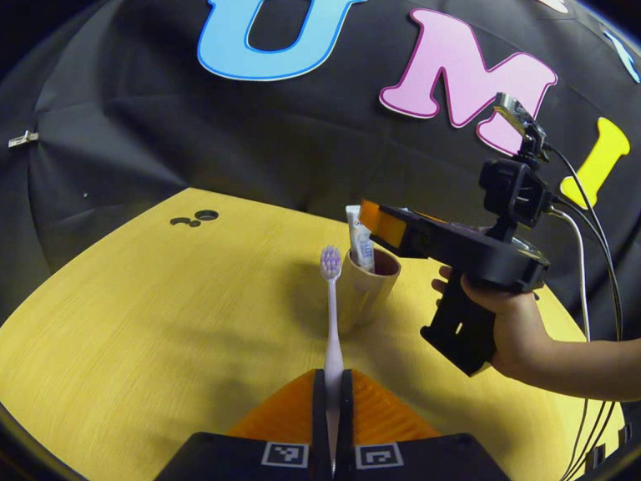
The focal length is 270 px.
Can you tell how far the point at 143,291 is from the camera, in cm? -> 30.9
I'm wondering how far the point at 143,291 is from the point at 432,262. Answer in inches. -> 22.6
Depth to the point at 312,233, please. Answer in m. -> 0.578
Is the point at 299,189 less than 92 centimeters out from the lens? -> yep
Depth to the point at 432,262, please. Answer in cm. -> 57.5
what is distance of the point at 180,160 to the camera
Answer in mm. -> 566
